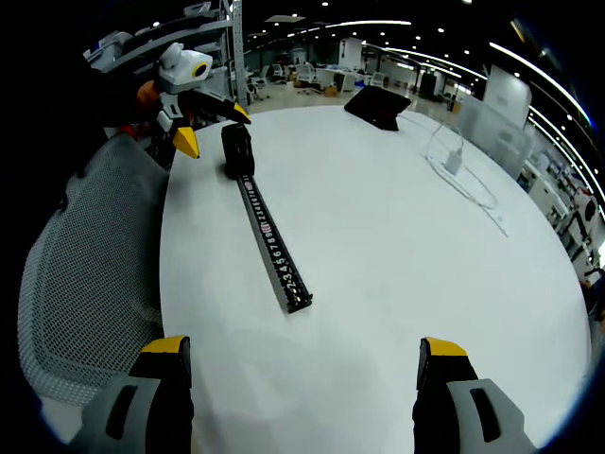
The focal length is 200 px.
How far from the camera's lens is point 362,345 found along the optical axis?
0.539ft

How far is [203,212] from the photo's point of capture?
0.261 m

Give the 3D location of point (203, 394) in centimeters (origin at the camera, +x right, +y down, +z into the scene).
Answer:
(-9.2, 14.1, 12.6)

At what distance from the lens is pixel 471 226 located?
0.869 feet

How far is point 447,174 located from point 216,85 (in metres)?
1.360

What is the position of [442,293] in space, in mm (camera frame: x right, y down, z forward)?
(168, 63, 194)

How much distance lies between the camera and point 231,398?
0.128 m

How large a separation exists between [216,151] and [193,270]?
0.283m

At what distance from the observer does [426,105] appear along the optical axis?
3.164 m

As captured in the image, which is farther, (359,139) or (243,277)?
(359,139)

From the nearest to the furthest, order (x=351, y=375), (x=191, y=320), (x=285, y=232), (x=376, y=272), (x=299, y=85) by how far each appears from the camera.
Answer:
(x=351, y=375)
(x=191, y=320)
(x=376, y=272)
(x=285, y=232)
(x=299, y=85)

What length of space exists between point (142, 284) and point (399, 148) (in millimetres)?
567

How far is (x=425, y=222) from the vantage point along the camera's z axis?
262 millimetres

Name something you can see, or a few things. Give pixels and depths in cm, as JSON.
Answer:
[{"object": "hook", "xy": [298, 302], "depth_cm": 17.7}]

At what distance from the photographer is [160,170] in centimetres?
34.2

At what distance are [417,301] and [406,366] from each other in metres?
0.074

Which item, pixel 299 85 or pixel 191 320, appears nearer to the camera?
pixel 191 320

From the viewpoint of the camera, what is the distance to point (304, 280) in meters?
0.205
